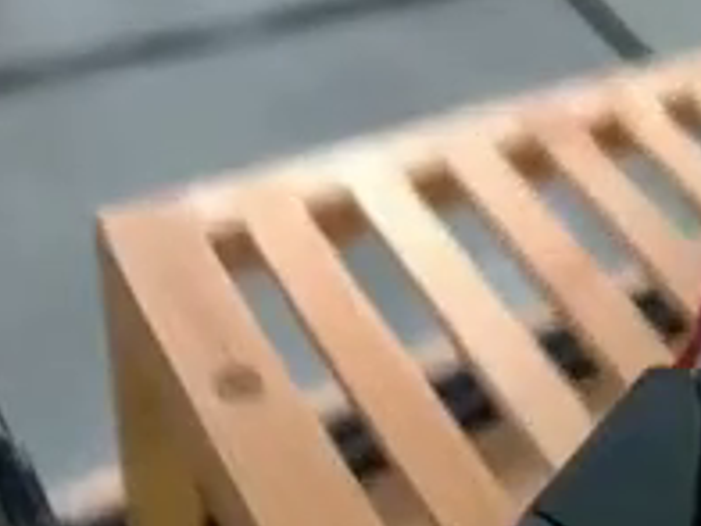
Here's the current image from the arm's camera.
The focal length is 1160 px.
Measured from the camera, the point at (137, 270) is 0.9 ft away.
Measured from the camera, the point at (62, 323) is 5.1 ft away.
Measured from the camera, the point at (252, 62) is 6.5 ft away.
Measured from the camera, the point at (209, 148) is 6.0 ft away.
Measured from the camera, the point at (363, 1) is 7.0 ft away.
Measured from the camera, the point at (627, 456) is 0.3 ft away.
